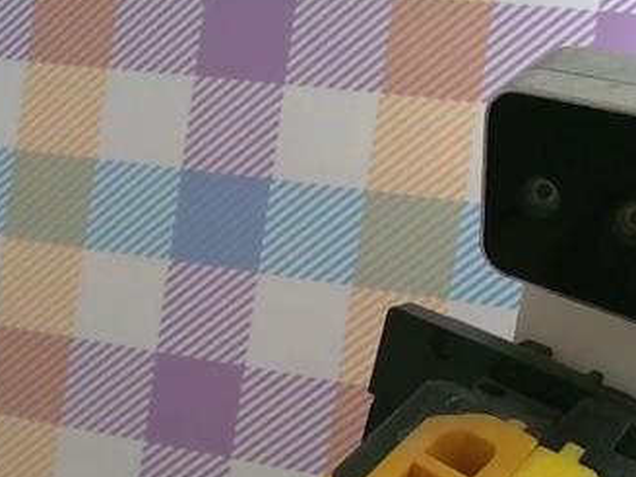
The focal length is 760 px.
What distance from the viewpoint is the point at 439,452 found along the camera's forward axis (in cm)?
14.0

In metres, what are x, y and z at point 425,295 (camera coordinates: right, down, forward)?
(0.096, 0.052, 0.687)

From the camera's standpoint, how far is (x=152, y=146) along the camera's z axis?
73.5 cm

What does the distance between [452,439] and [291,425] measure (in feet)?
1.870

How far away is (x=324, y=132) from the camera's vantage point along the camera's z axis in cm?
71.2

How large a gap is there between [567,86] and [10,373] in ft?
2.313

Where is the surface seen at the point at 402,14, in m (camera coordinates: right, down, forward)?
(0.075, -0.199, 0.711)

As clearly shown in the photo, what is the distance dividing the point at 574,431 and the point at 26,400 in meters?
0.687

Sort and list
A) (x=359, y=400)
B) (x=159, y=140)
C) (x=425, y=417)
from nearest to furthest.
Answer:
(x=425, y=417) → (x=359, y=400) → (x=159, y=140)

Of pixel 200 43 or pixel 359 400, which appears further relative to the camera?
pixel 200 43

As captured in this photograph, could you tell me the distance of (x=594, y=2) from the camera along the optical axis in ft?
2.256

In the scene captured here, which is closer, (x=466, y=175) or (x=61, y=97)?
(x=466, y=175)

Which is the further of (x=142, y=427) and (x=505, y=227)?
(x=142, y=427)

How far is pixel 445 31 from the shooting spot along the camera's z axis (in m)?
0.704

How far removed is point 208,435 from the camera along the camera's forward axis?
701 millimetres

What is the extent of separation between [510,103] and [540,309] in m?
0.052

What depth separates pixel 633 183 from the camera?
0.139m

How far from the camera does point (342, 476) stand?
131mm

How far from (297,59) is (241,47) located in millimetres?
55

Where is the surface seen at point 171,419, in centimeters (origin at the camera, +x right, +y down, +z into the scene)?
(-14.0, 17.3, 70.8)

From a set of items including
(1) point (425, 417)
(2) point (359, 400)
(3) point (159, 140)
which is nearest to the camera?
(1) point (425, 417)

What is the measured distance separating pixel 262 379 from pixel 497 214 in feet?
1.848

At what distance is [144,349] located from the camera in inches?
28.26
